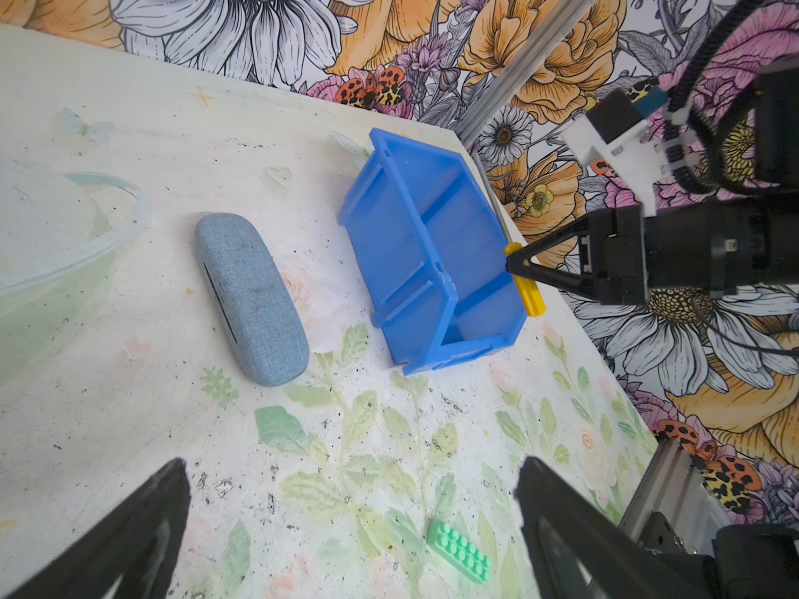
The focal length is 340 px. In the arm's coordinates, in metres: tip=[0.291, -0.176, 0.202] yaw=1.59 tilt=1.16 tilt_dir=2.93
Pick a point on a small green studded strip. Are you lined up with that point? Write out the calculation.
Small green studded strip: pixel (449, 543)
Spot straight below the gripper: (222, 529)
Gap right in the picture ≈ 0.187 m
Gap up in the picture ≈ -0.007 m
Picture right, in the arm's axes = (cos(yaw), sin(yaw)) = (cos(1.59), sin(1.59)) = (-0.019, 1.000)
Picture up, in the arm's axes = (-sin(yaw), cos(yaw)) = (-1.000, -0.019)
Move = gap right × picture right + gap up × picture up = 0.187 × (-0.019, 1.000) + (-0.007) × (-1.000, -0.019) = (0.003, 0.187) m
Target = tip + move = (0.291, -0.176) + (0.003, 0.187) = (0.294, 0.011) m
Length of the move = √(0.003² + 0.187²) = 0.187 m
Lined up (within 0.02 m)? 0.187 ≥ 0.02, so no
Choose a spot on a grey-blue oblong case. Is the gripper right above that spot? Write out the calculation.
Grey-blue oblong case: pixel (239, 271)
Spot straight below the gripper: (222, 529)
Gap right in the picture ≈ -0.032 m (measured parallel to the ground, though from here the point appears right of the landing spot)
Gap up in the picture ≈ 0.173 m
Picture right, in the arm's axes = (cos(yaw), sin(yaw)) = (cos(1.59), sin(1.59)) = (-0.019, 1.000)
Picture up, in the arm's axes = (-sin(yaw), cos(yaw)) = (-1.000, -0.019)
Move = gap right × picture right + gap up × picture up = -0.032 × (-0.019, 1.000) + 0.173 × (-1.000, -0.019) = (-0.172, -0.035) m
Target = tip + move = (0.291, -0.176) + (-0.172, -0.035) = (0.119, -0.211) m
Length of the move = √((-0.172)² + (-0.035)²) = 0.176 m
Lined up (within 0.02 m)? 0.176 ≥ 0.02, so no
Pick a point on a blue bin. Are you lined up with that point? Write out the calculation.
Blue bin: pixel (419, 219)
Spot straight below the gripper: (222, 529)
Gap right in the picture ≈ 0.111 m
Gap up in the picture ≈ 0.232 m
Picture right, in the arm's axes = (cos(yaw), sin(yaw)) = (cos(1.59), sin(1.59)) = (-0.019, 1.000)
Picture up, in the arm's axes = (-sin(yaw), cos(yaw)) = (-1.000, -0.019)
Move = gap right × picture right + gap up × picture up = 0.111 × (-0.019, 1.000) + 0.232 × (-1.000, -0.019) = (-0.234, 0.107) m
Target = tip + move = (0.291, -0.176) + (-0.234, 0.107) = (0.057, -0.069) m
Length of the move = √((-0.234)² + 0.107²) = 0.257 m
Lined up (within 0.02 m)? 0.257 ≥ 0.02, so no
